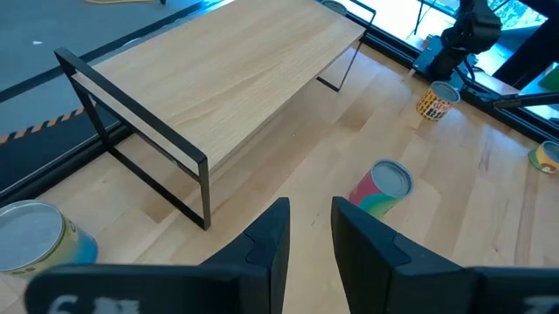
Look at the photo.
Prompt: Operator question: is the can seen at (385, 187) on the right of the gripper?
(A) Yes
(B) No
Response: A

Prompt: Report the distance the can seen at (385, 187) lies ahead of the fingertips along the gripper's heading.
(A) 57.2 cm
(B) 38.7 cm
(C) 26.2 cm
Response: C

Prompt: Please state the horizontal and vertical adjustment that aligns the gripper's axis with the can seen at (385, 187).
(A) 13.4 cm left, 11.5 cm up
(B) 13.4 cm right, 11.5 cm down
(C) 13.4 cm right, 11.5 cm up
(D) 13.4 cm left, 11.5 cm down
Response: B

